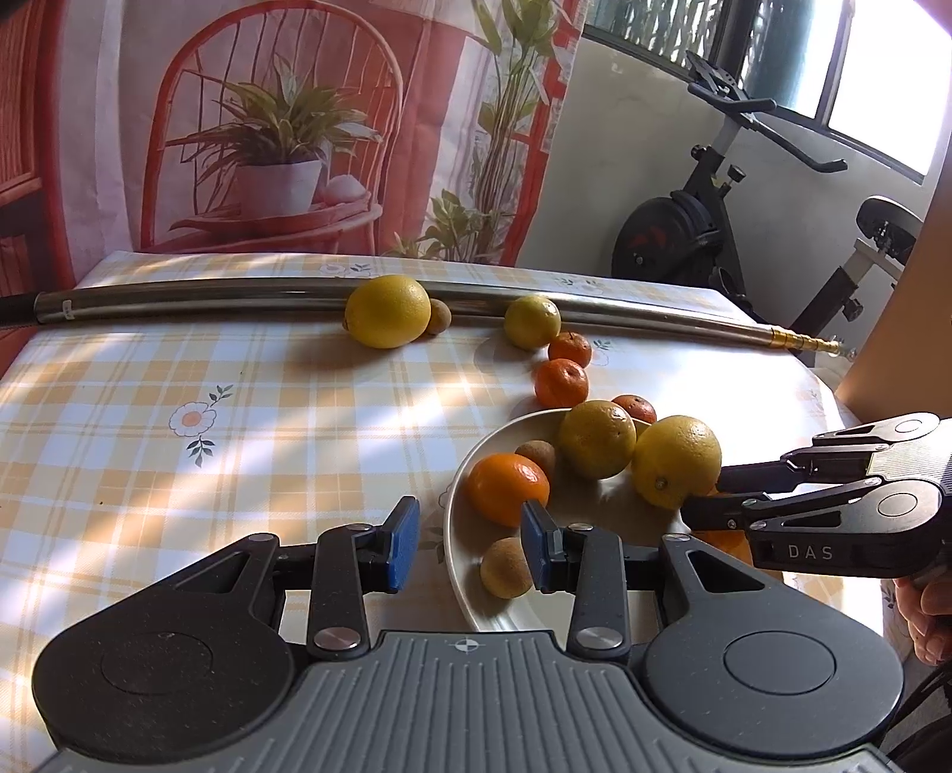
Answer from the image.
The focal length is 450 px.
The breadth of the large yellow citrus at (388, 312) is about 6.1 centimeters.
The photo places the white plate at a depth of 24.0 centimeters.
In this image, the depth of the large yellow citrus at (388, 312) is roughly 29.9 centimeters.
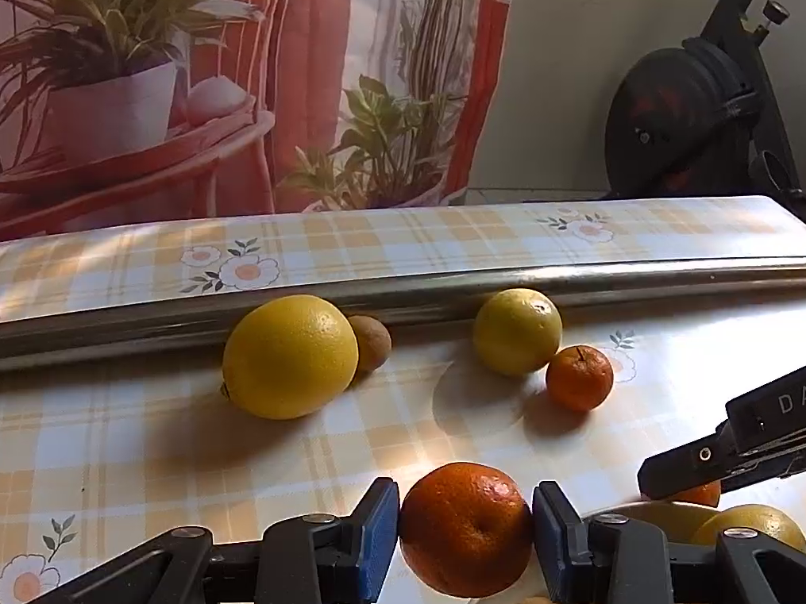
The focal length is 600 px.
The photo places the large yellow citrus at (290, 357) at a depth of 24.4 centimeters.
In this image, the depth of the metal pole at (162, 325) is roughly 27.1 centimeters.
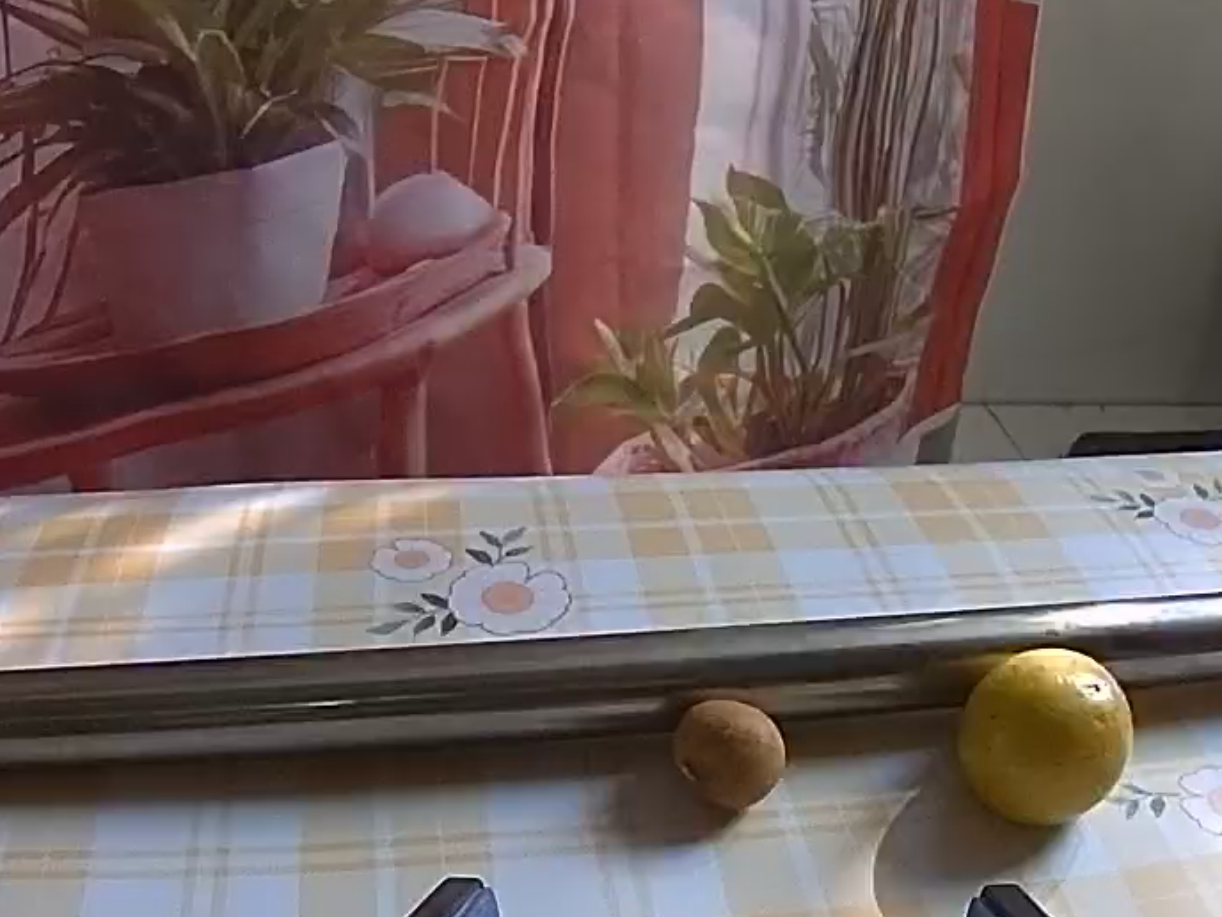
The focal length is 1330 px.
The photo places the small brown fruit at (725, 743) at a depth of 33.6 centimeters.
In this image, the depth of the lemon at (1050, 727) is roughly 33.5 centimeters.
